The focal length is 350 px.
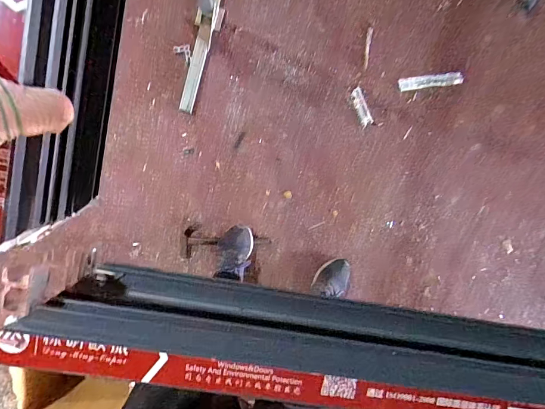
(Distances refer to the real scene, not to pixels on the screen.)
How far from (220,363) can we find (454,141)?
1153 mm

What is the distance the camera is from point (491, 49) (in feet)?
3.591

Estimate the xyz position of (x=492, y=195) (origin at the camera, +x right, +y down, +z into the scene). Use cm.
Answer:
(74.4, -3.1, 118.4)

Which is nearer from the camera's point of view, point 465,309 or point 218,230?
point 218,230

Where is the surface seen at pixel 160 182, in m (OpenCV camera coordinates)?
(-0.363, -0.071, 1.139)

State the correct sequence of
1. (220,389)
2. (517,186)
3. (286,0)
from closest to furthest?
(220,389)
(286,0)
(517,186)

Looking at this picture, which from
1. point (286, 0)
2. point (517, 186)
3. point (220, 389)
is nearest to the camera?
point (220, 389)

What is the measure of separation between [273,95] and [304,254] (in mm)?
537

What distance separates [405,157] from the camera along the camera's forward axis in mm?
1166

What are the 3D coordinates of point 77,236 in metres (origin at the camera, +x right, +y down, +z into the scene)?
(-0.628, 0.105, 1.132)

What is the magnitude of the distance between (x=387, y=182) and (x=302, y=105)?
1.268 feet

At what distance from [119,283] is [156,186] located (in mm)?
873

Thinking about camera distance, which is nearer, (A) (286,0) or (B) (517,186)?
(A) (286,0)

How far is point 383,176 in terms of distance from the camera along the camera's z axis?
3.885 feet

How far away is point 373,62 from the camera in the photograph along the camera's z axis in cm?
112.2

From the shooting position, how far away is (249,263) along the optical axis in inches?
45.48

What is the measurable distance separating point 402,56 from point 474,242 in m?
0.683

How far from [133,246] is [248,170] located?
0.460 metres

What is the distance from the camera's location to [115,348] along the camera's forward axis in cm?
24.7

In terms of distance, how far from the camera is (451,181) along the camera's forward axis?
1.167m

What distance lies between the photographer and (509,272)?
1.243 meters

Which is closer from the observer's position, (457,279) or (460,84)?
(460,84)

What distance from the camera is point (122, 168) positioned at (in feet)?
3.672
